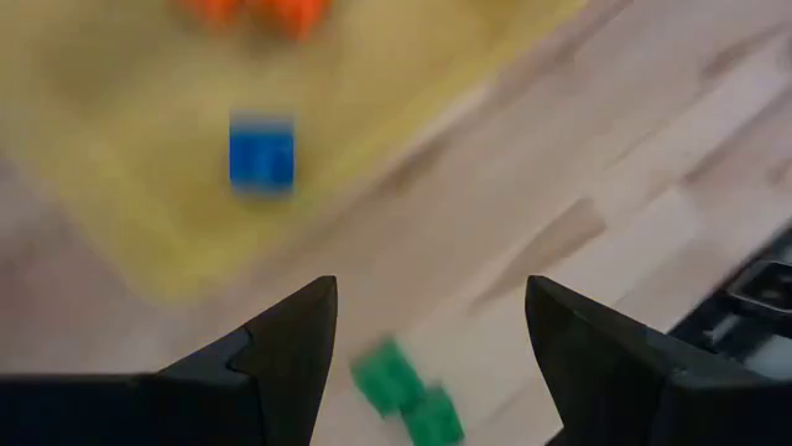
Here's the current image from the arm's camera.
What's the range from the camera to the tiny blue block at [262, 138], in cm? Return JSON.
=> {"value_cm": 20.8}
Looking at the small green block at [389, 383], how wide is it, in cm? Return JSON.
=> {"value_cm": 3.6}
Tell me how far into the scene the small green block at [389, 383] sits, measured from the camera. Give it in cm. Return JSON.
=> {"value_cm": 25.9}
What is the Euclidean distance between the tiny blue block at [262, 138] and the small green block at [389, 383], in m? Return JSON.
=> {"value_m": 0.168}
